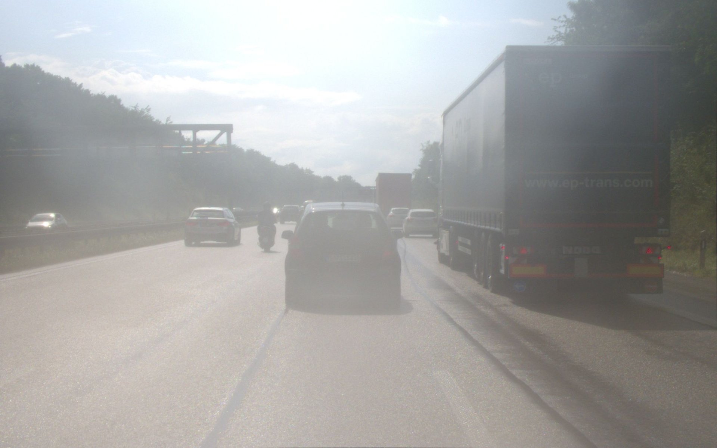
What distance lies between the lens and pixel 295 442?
322 inches

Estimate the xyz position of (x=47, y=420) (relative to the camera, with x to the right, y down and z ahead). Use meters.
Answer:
(-2.16, 1.40, 8.98)

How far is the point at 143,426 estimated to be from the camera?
342 inches

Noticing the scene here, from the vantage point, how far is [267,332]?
15266 mm

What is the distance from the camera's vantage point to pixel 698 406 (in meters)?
9.73

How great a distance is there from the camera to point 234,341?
14067 millimetres

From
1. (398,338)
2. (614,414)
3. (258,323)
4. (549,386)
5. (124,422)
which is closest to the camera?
(124,422)

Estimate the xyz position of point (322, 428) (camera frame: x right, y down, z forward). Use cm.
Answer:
(-22, 139, 858)

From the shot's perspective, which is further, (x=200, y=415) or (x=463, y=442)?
(x=200, y=415)

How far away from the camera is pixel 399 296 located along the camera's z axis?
1868 cm

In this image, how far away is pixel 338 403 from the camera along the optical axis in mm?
9756

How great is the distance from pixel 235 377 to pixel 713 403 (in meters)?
4.11

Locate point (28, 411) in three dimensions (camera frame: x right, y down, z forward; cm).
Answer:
(-238, 139, 932)

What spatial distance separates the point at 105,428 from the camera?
8.60 metres

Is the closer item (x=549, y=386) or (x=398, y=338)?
(x=549, y=386)

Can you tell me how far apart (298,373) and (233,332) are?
3.73 metres

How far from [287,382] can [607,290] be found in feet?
31.0

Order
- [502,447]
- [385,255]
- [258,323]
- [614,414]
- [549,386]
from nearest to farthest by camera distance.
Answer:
[502,447]
[614,414]
[549,386]
[258,323]
[385,255]

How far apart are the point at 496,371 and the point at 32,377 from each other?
13.8 feet

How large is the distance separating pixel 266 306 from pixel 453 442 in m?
10.8

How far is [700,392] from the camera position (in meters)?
10.6

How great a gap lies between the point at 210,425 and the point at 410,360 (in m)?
4.16
